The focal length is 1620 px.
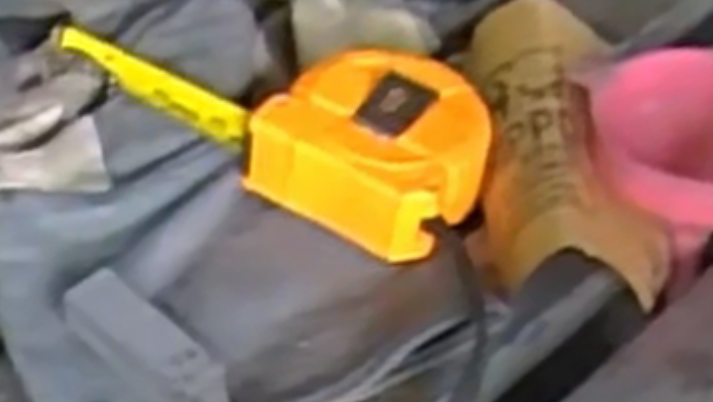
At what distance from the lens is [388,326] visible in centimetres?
57.2

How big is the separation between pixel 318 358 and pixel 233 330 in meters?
0.033

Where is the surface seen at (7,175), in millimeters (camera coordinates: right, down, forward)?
(-129, -9, 602)

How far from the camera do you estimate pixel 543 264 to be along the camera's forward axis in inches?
22.18

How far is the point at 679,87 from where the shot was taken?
61.4 cm

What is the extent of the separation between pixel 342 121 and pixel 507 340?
0.099 m

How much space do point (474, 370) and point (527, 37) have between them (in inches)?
5.62

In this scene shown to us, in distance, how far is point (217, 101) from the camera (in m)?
0.605

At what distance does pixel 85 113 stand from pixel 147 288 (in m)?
0.087

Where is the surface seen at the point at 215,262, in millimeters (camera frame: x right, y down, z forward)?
(-51, 22, 593)

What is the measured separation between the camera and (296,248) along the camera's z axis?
23.58 inches

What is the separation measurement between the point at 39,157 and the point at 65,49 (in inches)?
1.85

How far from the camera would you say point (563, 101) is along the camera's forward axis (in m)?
0.598

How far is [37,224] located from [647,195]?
21.9 centimetres

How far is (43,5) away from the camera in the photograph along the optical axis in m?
0.625

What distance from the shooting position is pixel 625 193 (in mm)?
566

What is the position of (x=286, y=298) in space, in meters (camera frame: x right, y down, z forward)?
(-0.025, 0.035, 0.587)

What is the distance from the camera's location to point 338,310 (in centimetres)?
58.2
